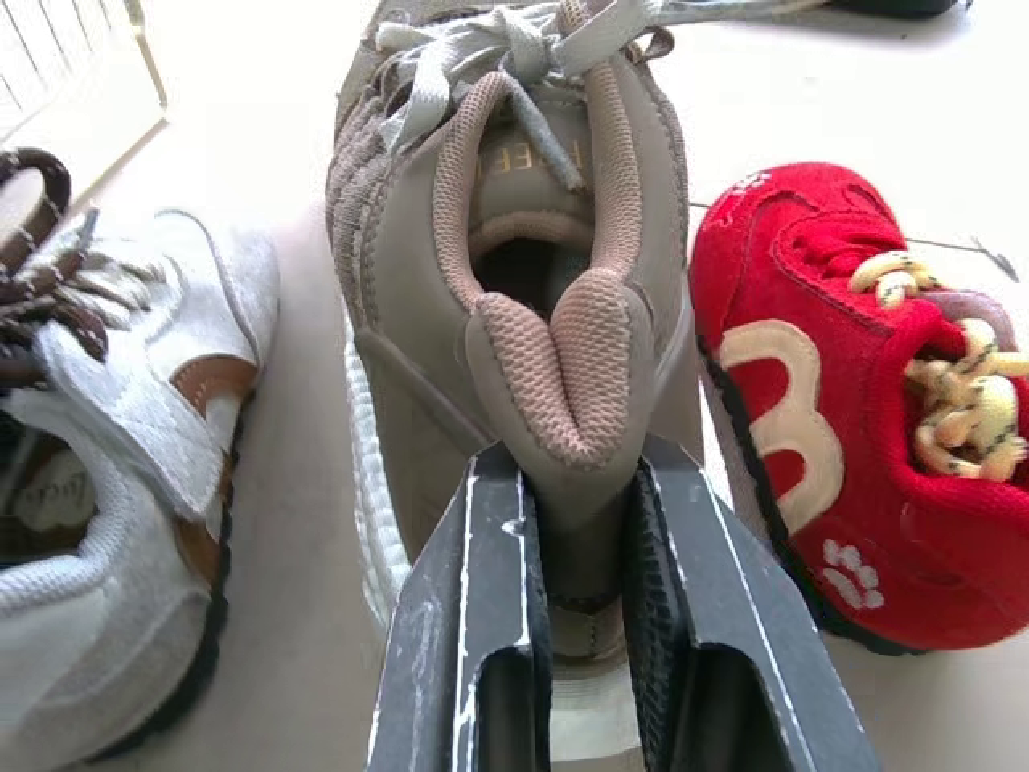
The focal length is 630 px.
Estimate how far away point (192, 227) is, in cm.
17.6
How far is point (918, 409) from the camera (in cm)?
13.2
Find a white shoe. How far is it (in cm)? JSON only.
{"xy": [116, 449], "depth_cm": 12.2}
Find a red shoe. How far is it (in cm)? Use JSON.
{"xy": [870, 385], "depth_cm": 13.2}
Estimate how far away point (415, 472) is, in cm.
10.7
